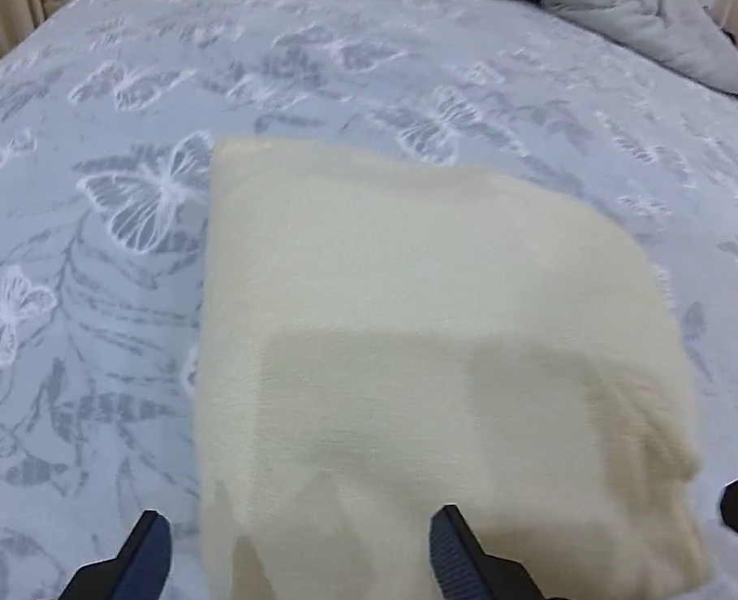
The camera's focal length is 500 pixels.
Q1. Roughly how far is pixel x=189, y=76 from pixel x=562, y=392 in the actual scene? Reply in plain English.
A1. Approximately 455 mm.

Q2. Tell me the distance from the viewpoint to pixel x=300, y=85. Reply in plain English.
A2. Roughly 462 mm from the viewpoint.

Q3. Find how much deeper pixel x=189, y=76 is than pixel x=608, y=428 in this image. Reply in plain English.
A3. Around 267 mm deeper.

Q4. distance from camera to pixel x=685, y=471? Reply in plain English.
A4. Looks like 186 mm.

